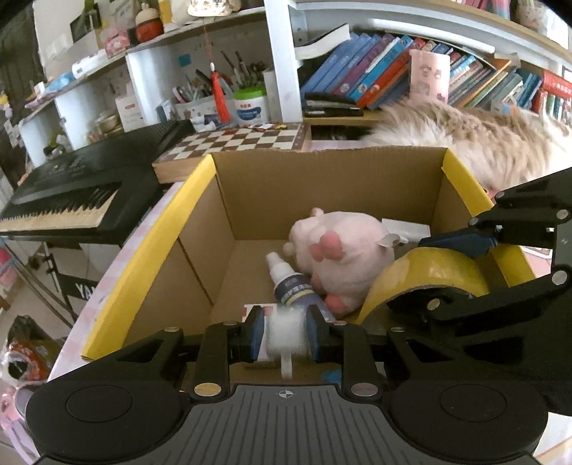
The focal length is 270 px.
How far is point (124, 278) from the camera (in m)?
0.13
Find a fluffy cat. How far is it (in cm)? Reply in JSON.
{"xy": [507, 151], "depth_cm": 29.2}
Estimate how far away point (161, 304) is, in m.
0.17
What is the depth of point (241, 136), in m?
0.46
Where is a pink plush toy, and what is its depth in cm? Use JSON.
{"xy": [344, 249], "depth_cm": 18.7}
